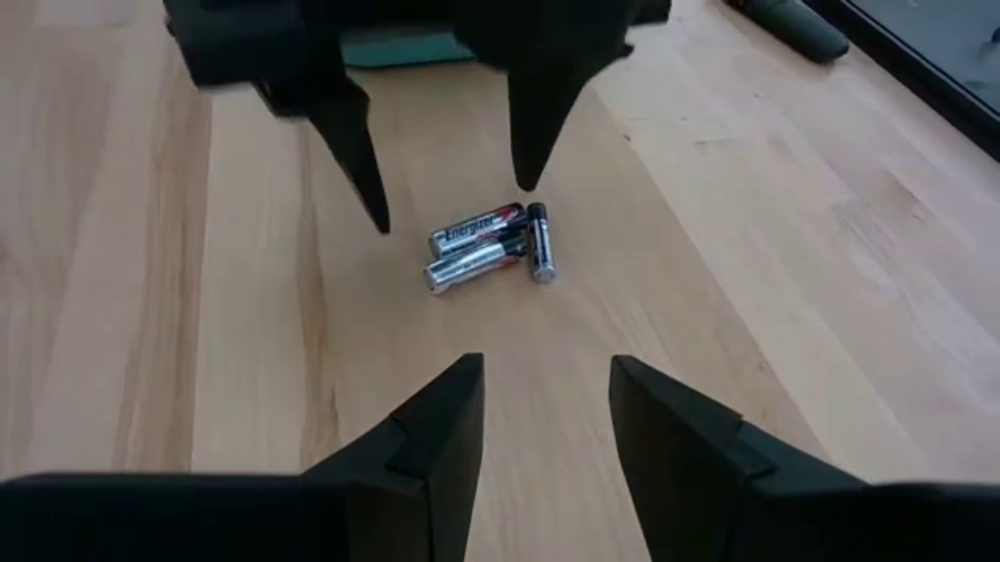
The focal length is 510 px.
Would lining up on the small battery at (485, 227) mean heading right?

no

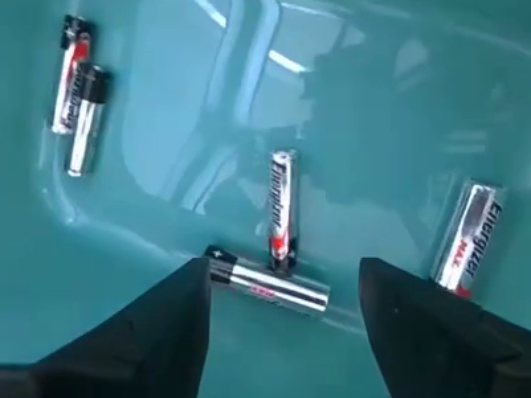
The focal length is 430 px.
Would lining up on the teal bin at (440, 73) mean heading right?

yes

